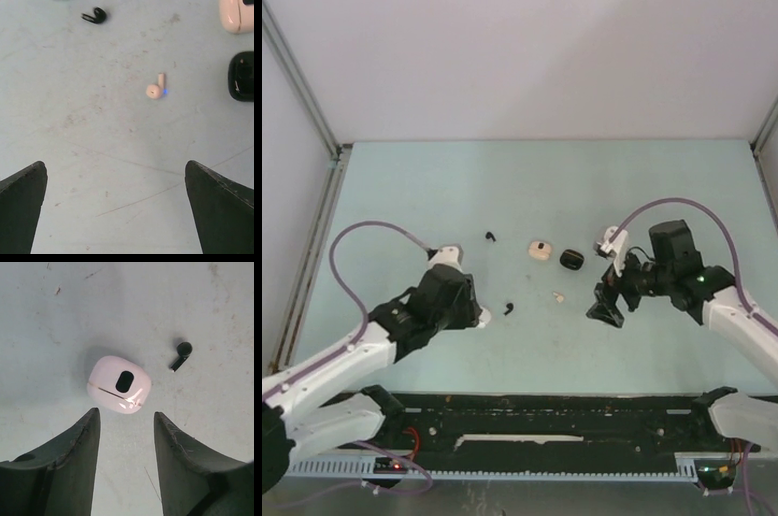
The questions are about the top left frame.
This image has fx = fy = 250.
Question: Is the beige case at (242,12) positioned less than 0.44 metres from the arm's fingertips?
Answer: yes

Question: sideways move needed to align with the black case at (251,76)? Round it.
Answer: 14 centimetres to the right

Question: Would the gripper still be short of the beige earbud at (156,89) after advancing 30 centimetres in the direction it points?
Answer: no

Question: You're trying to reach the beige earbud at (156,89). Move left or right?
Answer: right

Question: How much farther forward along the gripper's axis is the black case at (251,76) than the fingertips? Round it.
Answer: approx. 12 centimetres

